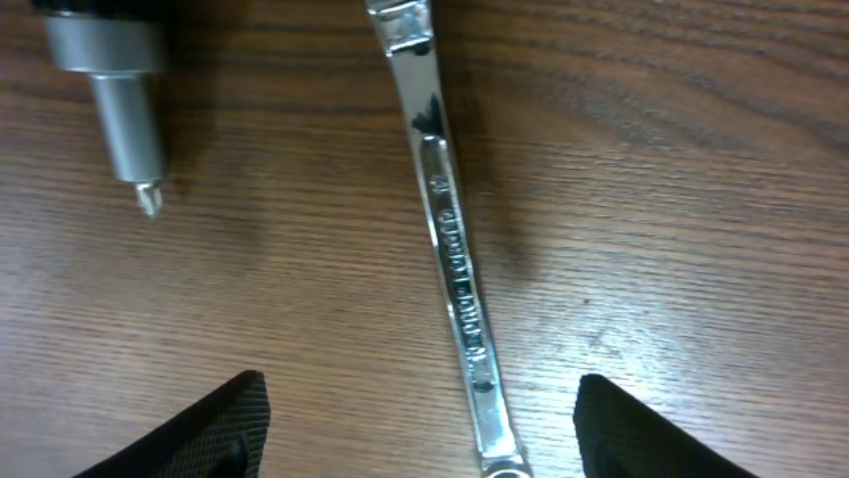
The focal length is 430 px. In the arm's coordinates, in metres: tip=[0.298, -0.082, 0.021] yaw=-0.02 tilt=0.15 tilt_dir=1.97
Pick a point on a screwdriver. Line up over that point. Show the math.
Screwdriver: pixel (104, 32)
Going straight down, the gripper lands at: (427, 325)
Offset right in the image ≈ -0.066 m
Offset up in the image ≈ 0.076 m
Image right, in the arm's axes = (cos(yaw), sin(yaw)) = (cos(-0.02), sin(-0.02)) = (1.000, -0.020)
Image up, in the arm's axes = (-sin(yaw), cos(yaw)) = (0.020, 1.000)
Move = offset right × image right + offset up × image up = -0.066 × (1.000, -0.020) + 0.076 × (0.020, 1.000) = (-0.064, 0.077) m
Target = tip + move = (0.298, -0.082) + (-0.064, 0.077) = (0.234, -0.005) m
Length of the move = √((-0.064)² + 0.077²) = 0.100 m
Lined up before moving (within 0.02 m)? 0.100 ≥ 0.02, so no
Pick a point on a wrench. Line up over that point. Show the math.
Wrench: pixel (441, 185)
Going straight down, the gripper lands at: (427, 325)
Offset right in the image ≈ 0.003 m
Offset up in the image ≈ 0.042 m
Image right, in the arm's axes = (cos(yaw), sin(yaw)) = (cos(-0.02), sin(-0.02)) = (1.000, -0.020)
Image up, in the arm's axes = (-sin(yaw), cos(yaw)) = (0.020, 1.000)
Move = offset right × image right + offset up × image up = 0.003 × (1.000, -0.020) + 0.042 × (0.020, 1.000) = (0.004, 0.042) m
Target = tip + move = (0.298, -0.082) + (0.004, 0.042) = (0.302, -0.040) m
Length of the move = √(0.004² + 0.042²) = 0.042 m
Lined up before moving (within 0.02 m)? 0.042 ≥ 0.02, so no
